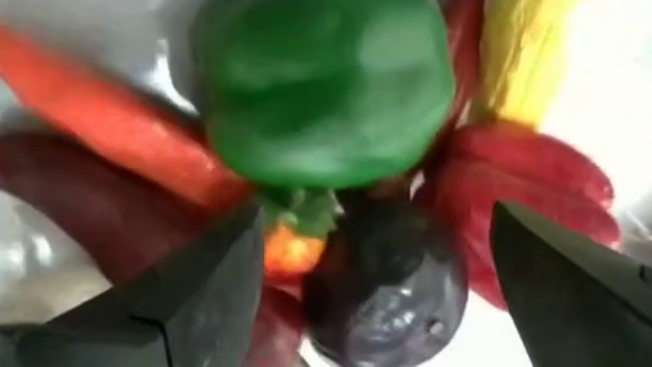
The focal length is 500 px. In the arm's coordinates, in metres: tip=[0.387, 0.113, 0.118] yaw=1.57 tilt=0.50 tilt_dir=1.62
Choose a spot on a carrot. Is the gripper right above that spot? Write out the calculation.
Carrot: at (80, 106)
Spot straight below the gripper: (279, 150)
Offset right in the picture ≈ -0.052 m
Offset up in the picture ≈ 0.011 m
Picture right, in the arm's axes = (cos(yaw), sin(yaw)) = (cos(1.57), sin(1.57)) = (0.001, 1.000)
Picture up, in the arm's axes = (-sin(yaw), cos(yaw)) = (-1.000, 0.001)
Move = offset right × picture right + offset up × picture up = -0.052 × (0.001, 1.000) + 0.011 × (-1.000, 0.001) = (-0.011, -0.052) m
Goal = tip + move = (0.387, 0.113) + (-0.011, -0.052) = (0.376, 0.061) m
Length of the move = √((-0.011)² + (-0.052)²) = 0.053 m
Lined up (within 0.02 m)? 0.053 ≥ 0.02, so no
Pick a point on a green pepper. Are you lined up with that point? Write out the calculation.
Green pepper: at (326, 77)
Spot straight below the gripper: (279, 150)
Offset right in the picture ≈ 0.017 m
Offset up in the picture ≈ 0.022 m
Picture right, in the arm's axes = (cos(yaw), sin(yaw)) = (cos(1.57), sin(1.57)) = (0.001, 1.000)
Picture up, in the arm's axes = (-sin(yaw), cos(yaw)) = (-1.000, 0.001)
Move = offset right × picture right + offset up × picture up = 0.017 × (0.001, 1.000) + 0.022 × (-1.000, 0.001) = (-0.022, 0.017) m
Goal = tip + move = (0.387, 0.113) + (-0.022, 0.017) = (0.365, 0.130) m
Length of the move = √((-0.022)² + 0.017²) = 0.028 m
Lined up (within 0.02 m)? 0.028 ≥ 0.02, so no
